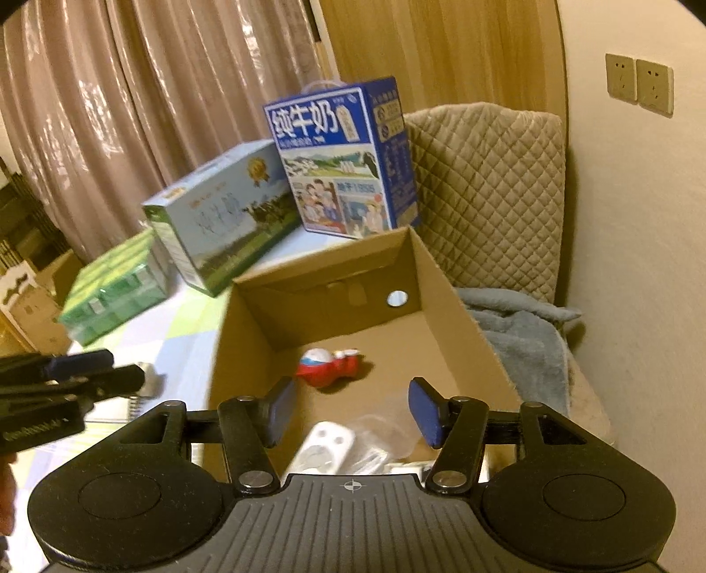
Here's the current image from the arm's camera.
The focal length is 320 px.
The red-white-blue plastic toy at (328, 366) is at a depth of 14.0 in.
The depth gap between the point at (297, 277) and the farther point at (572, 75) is 3.7 in.
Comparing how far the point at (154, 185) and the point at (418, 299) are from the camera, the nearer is the point at (418, 299).
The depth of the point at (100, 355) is 7.8 in.
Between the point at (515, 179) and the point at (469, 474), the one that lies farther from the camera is the point at (515, 179).
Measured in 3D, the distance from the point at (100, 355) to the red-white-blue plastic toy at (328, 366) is 9.1 in.
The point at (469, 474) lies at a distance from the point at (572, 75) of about 31.8 in.
